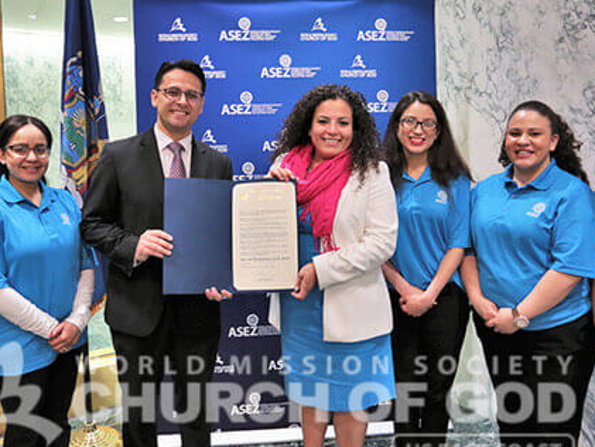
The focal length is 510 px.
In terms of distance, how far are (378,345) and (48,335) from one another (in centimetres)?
123

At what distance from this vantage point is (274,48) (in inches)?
108

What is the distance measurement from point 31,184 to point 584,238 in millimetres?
2033

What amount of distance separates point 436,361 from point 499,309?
1.15ft

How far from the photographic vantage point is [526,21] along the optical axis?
8.85 ft

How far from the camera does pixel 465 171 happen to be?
2194 millimetres

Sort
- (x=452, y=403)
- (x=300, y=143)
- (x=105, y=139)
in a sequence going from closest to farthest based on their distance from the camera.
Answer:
1. (x=300, y=143)
2. (x=105, y=139)
3. (x=452, y=403)

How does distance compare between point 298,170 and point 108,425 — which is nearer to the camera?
point 298,170

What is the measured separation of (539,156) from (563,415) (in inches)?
38.9

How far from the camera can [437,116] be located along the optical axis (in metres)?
2.16

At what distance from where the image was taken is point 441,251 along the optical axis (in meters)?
2.19

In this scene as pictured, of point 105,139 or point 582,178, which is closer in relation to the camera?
point 582,178

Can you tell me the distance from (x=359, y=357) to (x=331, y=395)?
194mm

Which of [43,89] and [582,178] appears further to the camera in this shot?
[43,89]

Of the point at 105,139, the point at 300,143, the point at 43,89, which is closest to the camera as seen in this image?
the point at 300,143

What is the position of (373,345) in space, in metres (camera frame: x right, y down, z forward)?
(0.29, 0.47, 2.03)

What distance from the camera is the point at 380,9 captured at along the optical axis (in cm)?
283

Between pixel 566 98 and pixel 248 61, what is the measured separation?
5.27ft

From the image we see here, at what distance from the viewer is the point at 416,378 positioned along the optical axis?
2.27 m

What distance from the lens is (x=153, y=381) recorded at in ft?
6.69

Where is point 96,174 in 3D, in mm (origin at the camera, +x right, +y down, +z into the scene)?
(-799, -195, 1981)

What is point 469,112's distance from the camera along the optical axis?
120 inches

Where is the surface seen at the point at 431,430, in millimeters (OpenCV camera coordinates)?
(569, 885, 2294)
